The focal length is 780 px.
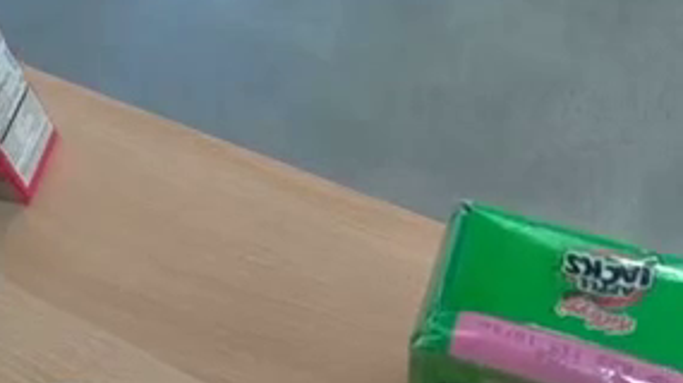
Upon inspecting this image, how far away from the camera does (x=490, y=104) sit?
1.659m

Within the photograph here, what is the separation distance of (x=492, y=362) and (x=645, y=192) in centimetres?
144.4

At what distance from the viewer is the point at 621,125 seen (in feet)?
5.304

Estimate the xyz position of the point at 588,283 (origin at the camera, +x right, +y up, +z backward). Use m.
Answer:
(0.055, -0.022, -0.189)

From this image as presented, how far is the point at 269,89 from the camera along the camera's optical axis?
1.708 metres

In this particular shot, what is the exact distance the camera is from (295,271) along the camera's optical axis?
0.330m

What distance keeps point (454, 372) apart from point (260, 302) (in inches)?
5.65

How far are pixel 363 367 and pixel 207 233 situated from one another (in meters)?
0.092

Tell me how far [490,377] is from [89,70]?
173.2cm

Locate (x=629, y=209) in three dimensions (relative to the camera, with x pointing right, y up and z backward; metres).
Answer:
(0.503, -0.039, -1.515)

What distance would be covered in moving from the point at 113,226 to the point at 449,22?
151.5cm

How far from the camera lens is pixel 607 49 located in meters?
1.719

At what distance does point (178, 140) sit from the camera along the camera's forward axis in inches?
14.51

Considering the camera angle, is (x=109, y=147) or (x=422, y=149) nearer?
(x=109, y=147)

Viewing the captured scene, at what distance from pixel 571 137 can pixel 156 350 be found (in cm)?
139.8

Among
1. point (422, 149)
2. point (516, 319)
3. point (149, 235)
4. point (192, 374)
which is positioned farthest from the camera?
point (422, 149)

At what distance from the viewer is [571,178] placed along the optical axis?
5.108ft

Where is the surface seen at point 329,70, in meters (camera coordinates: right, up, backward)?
(-0.034, 0.255, -1.727)

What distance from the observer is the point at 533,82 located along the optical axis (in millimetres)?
1683

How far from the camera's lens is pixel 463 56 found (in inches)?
68.02

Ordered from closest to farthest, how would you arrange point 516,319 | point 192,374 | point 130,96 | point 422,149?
1. point 516,319
2. point 192,374
3. point 422,149
4. point 130,96

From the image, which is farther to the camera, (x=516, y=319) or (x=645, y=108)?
(x=645, y=108)

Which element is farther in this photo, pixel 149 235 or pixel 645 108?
pixel 645 108
